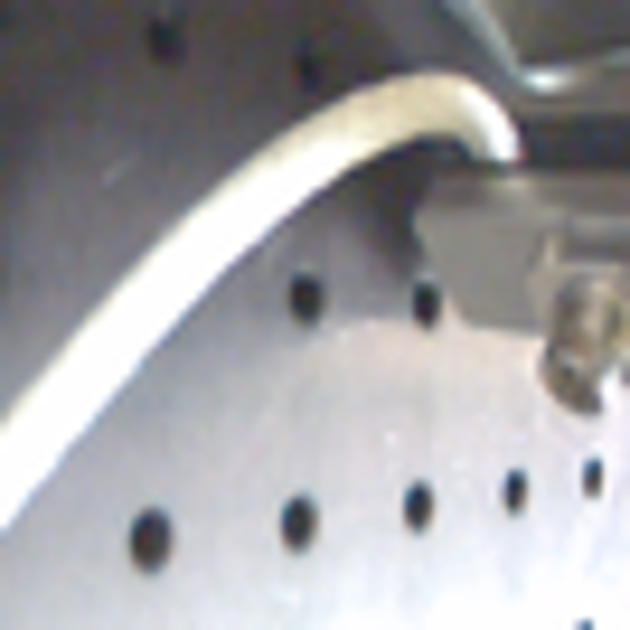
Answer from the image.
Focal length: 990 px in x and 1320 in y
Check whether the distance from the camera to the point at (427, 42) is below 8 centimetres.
no
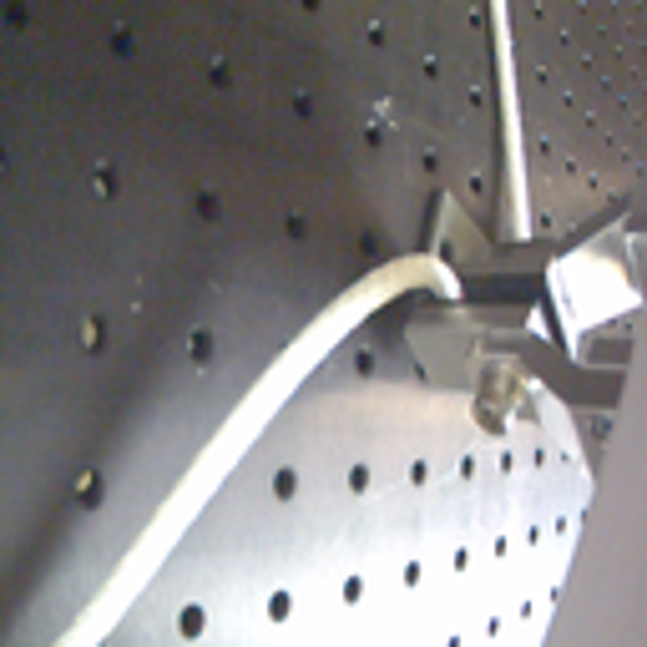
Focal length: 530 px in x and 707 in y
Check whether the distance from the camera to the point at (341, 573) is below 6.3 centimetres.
no
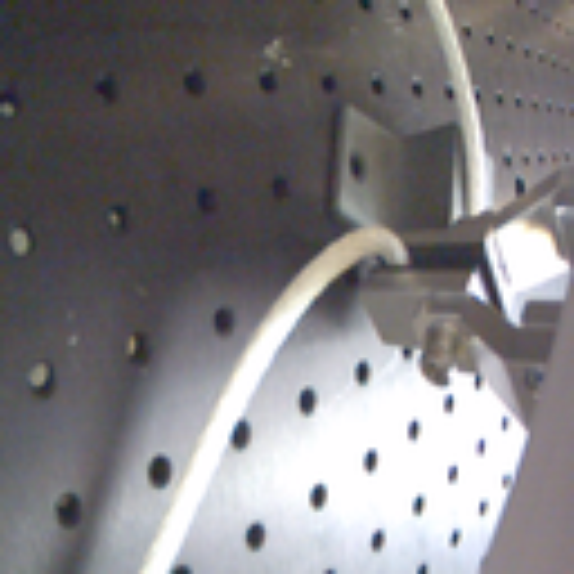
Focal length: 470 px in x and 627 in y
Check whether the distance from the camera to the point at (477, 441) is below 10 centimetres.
no
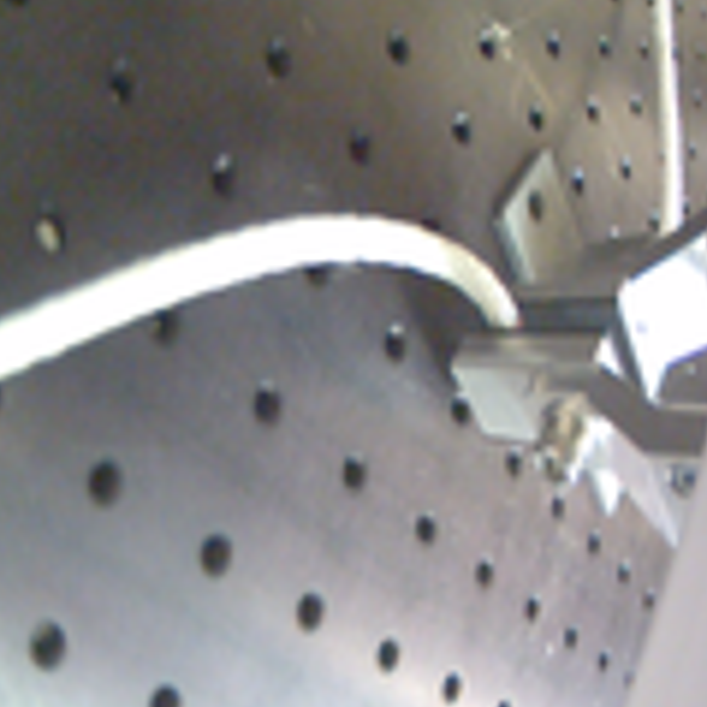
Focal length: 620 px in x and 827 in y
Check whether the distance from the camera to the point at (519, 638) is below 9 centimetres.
no
